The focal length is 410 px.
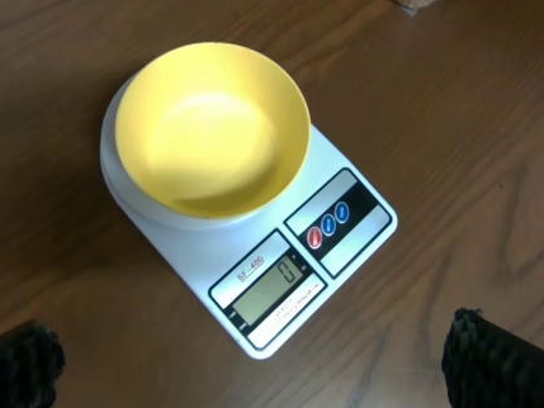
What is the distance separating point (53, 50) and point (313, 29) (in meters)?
0.233

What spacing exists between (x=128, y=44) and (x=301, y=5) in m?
0.165

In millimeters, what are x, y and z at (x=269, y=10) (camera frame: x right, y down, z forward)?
(-3, -181, 383)

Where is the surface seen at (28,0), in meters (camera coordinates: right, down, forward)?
(-0.220, -0.184, 0.356)

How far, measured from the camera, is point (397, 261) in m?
0.326

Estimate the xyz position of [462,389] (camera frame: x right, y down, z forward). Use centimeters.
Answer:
(4.4, 4.3, 9.7)

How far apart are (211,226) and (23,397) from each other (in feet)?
0.610

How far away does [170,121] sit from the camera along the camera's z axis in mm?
289

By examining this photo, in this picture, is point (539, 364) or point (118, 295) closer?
point (539, 364)

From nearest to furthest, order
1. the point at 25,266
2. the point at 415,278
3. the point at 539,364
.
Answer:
the point at 539,364 < the point at 25,266 < the point at 415,278

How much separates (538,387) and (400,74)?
0.348 meters

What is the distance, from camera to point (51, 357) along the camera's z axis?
9.2 cm

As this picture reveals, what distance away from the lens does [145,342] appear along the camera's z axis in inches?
11.28

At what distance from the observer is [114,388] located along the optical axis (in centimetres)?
27.6

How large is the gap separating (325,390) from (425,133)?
22.6 centimetres

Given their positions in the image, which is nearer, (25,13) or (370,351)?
(370,351)

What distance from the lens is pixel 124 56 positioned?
0.351 meters

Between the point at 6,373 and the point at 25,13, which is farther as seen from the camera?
the point at 25,13

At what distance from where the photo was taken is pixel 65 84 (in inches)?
13.26

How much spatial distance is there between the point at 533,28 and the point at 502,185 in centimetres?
17.8

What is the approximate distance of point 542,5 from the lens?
1.385ft

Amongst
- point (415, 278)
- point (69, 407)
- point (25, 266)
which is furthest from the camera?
point (415, 278)

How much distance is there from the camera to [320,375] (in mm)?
294
